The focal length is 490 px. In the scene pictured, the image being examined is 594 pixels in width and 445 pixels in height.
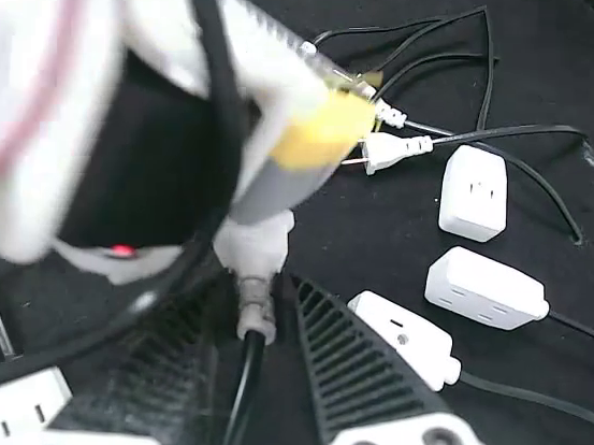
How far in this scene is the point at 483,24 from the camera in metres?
0.344

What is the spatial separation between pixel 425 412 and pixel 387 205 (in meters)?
0.192

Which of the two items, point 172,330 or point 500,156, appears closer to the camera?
point 172,330

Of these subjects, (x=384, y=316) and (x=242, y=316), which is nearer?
(x=242, y=316)

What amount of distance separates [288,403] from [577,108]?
27.2cm

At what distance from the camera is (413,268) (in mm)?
256

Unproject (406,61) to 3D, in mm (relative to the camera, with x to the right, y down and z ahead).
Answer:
(70, -103, 314)

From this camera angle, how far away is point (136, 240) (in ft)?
0.255

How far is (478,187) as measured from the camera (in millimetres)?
262

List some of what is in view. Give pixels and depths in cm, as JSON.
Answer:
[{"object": "white two-prong plug", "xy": [256, 248], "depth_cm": 12.7}]

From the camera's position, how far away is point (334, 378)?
9.0 centimetres

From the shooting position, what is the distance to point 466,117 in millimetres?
306

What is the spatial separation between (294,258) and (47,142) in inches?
7.37

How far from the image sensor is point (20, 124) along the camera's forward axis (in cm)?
6.0

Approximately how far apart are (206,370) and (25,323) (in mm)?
150

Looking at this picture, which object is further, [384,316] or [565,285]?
[565,285]

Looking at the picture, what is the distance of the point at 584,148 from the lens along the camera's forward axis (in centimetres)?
31.5

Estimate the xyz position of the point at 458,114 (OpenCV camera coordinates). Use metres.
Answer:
(0.100, -0.067, 0.305)
